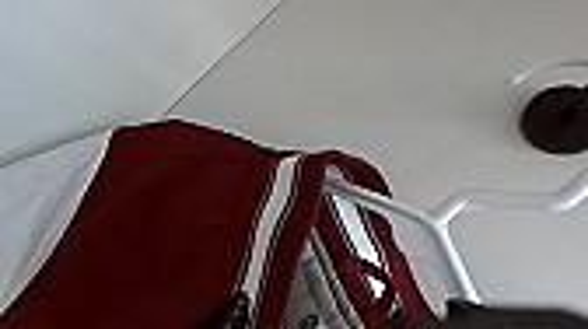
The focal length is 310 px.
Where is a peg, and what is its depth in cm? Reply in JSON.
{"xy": [554, 117], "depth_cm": 19.7}
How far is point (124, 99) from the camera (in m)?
0.309
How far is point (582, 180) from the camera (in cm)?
19.0
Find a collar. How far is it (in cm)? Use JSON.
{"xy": [288, 201], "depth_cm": 17.9}
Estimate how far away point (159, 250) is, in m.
0.219
